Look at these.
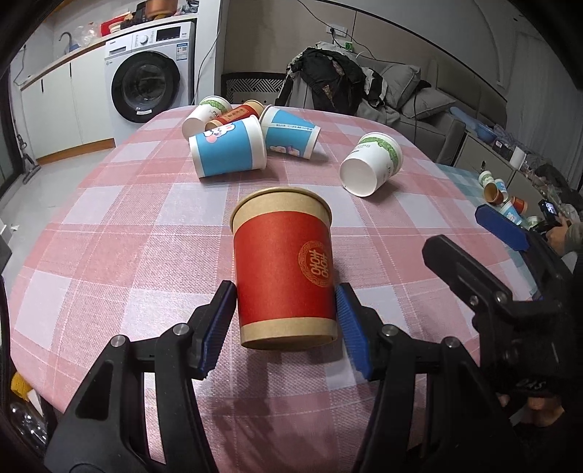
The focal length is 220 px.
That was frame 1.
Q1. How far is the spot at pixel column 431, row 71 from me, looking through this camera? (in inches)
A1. 60.7 in

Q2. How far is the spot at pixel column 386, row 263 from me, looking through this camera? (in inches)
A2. 7.8 in

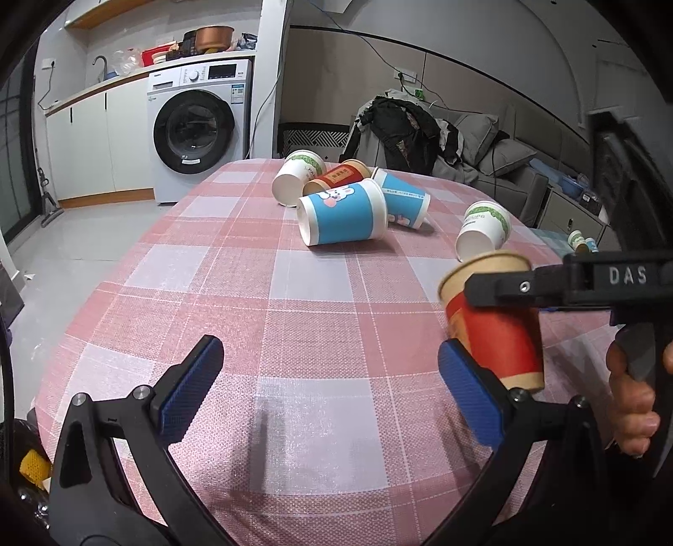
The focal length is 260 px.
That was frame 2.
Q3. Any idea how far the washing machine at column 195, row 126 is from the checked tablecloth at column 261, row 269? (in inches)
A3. 58.4 in

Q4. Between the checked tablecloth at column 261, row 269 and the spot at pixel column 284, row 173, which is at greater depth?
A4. the spot at pixel column 284, row 173

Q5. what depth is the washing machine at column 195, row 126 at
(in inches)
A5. 48.7 in

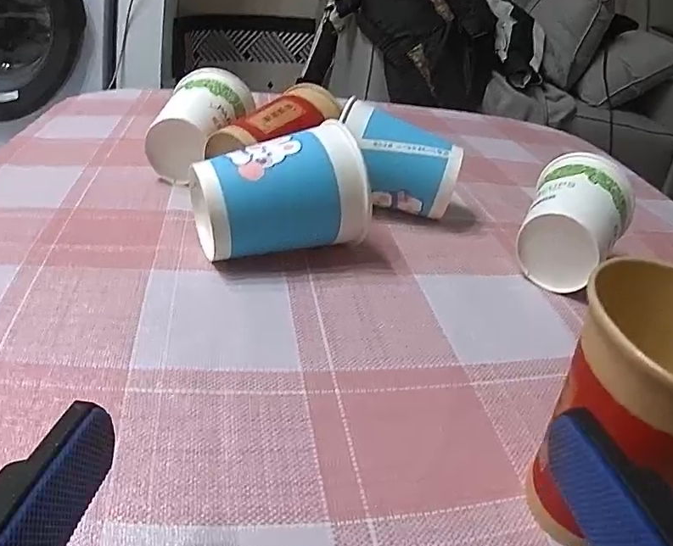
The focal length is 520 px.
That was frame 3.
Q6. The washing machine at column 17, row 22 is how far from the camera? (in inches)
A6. 46.9 in

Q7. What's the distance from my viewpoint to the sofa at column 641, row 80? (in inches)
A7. 61.4 in

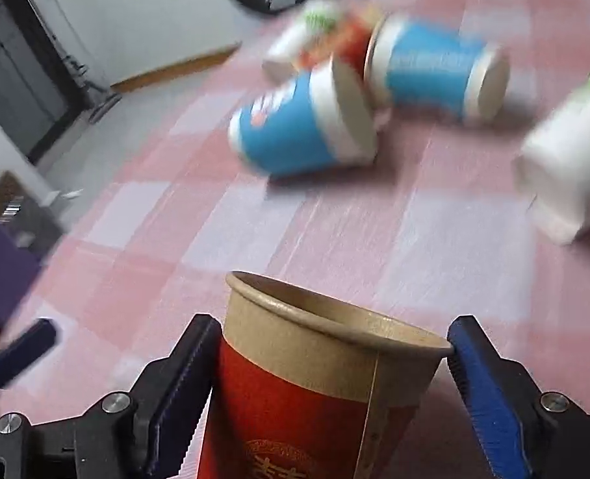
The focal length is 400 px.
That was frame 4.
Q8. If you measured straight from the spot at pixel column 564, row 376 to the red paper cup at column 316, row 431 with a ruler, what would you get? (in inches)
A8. 4.6 in

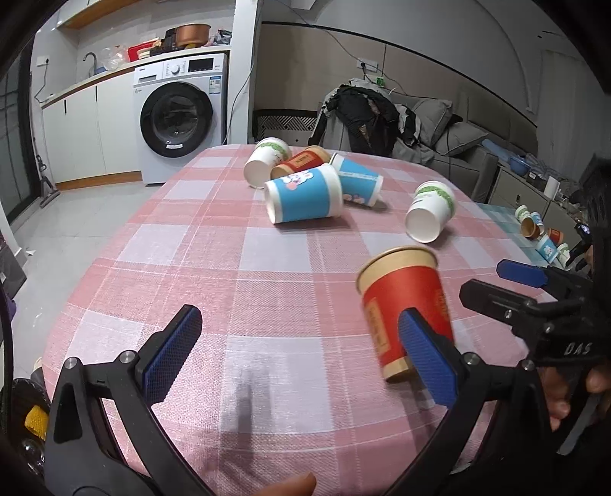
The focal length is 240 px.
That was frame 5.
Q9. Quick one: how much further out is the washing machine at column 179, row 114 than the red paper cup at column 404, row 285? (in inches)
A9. 43.4 in

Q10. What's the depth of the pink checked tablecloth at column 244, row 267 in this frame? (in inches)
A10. 9.1 in

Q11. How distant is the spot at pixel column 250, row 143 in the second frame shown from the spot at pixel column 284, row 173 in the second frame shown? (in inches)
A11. 45.4 in

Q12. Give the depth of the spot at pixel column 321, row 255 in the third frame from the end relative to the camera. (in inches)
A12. 11.9 in

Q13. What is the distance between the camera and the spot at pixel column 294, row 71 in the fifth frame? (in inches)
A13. 60.8 in

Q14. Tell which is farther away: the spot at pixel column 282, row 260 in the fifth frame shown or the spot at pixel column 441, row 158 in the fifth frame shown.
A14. the spot at pixel column 441, row 158 in the fifth frame shown

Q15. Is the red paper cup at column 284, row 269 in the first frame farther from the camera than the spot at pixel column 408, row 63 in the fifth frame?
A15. nope

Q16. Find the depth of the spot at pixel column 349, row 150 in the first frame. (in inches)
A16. 15.4 in

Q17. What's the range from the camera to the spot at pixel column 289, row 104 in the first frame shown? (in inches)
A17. 54.0 in

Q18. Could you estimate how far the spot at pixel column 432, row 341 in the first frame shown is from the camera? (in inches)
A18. 5.5 in

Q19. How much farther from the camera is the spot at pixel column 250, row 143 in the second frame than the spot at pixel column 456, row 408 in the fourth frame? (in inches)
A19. 44.7 in

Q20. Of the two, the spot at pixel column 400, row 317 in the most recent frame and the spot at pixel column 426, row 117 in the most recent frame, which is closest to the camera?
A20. the spot at pixel column 400, row 317 in the most recent frame

